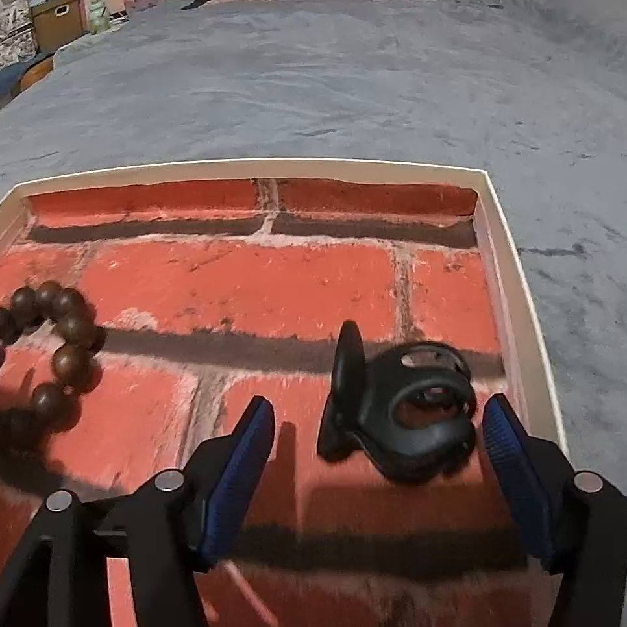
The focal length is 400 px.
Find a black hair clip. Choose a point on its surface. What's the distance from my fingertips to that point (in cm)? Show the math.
Where the fingertips would meet: at (377, 413), depth ≈ 12.9 cm
Black hair clip: at (405, 406), depth ≈ 11.5 cm
Ahead = object depth - fingertip depth = 11.5 - 12.9 = -1.4 cm
Right of the fingertips ≈ 0.8 cm
Down from the fingertips ≈ -0.6 cm
Total distance = √(ahead² + right² + down²) = √((-1.4)² + 0.8² + (-0.6)²) = 1.7 cm
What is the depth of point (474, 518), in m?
0.119
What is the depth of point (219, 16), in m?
0.710
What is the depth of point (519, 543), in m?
0.113
